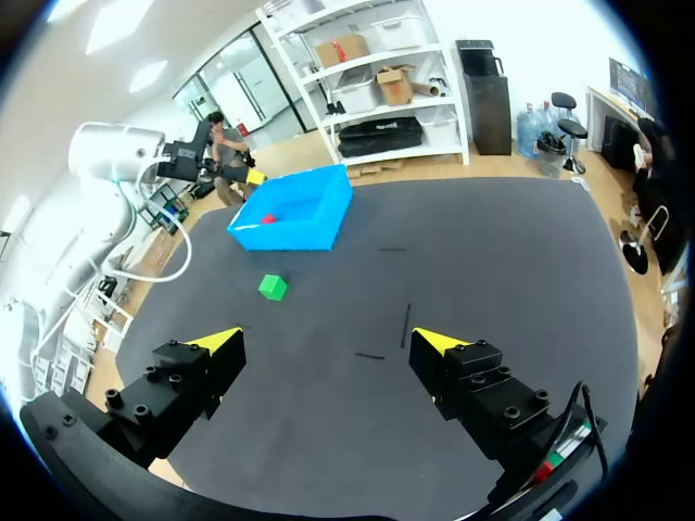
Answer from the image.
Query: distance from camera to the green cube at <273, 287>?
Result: 34.8 centimeters
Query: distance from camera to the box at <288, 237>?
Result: 39.5 centimeters
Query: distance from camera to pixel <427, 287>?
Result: 28.0 centimeters
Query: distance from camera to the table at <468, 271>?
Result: 26.7 centimeters
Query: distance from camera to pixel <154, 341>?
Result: 41.8 centimeters
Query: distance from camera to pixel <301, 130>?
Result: 352.8 centimeters
